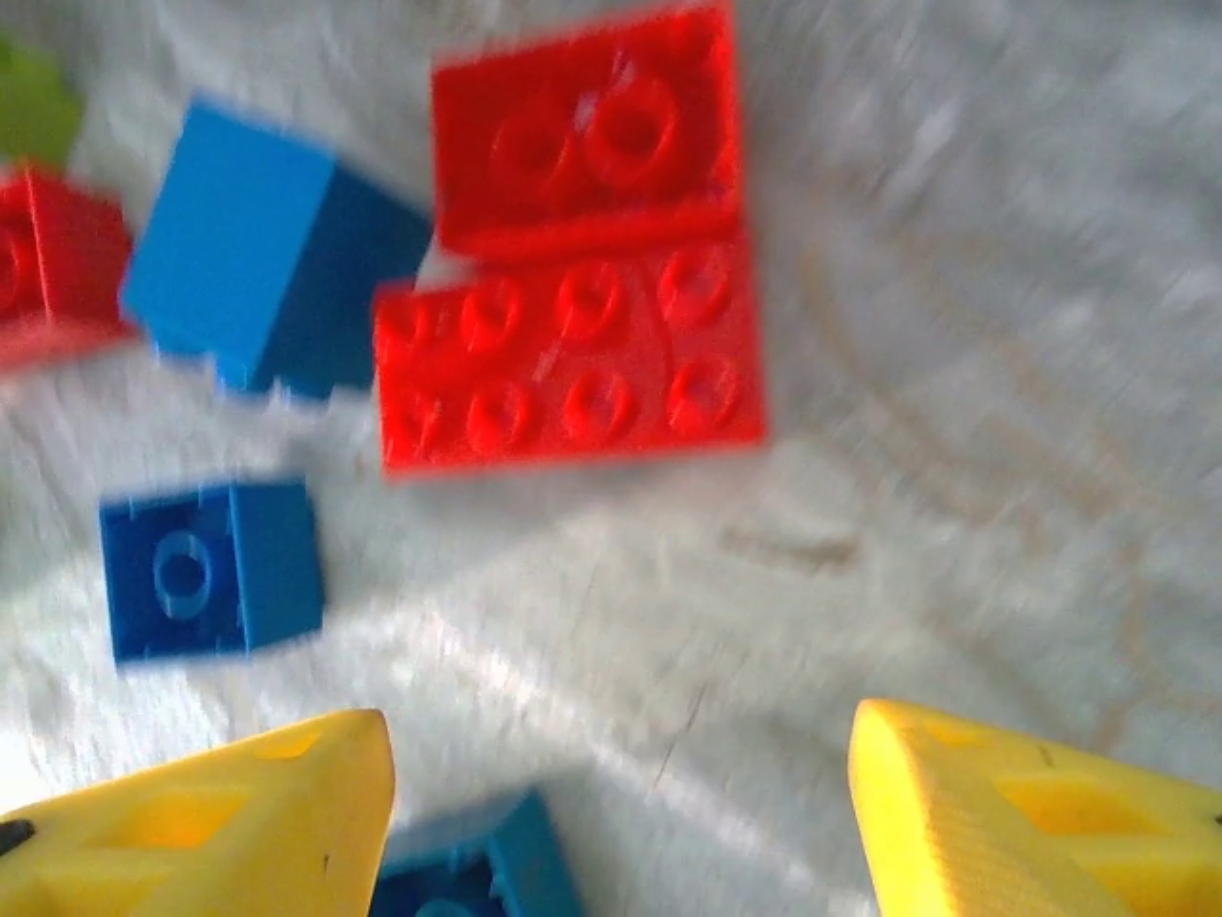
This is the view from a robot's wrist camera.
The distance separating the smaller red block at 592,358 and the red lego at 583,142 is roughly 3 cm.
